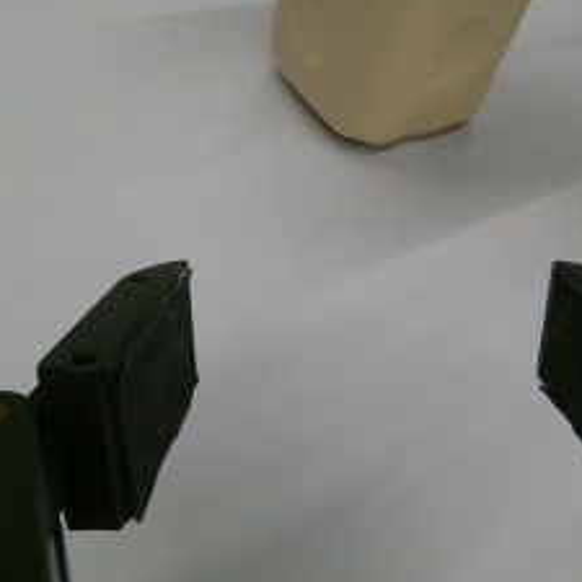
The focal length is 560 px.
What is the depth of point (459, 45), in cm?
21.2
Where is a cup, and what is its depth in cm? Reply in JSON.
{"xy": [394, 53], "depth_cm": 20.1}
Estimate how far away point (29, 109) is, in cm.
21.9
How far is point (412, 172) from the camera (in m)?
0.243
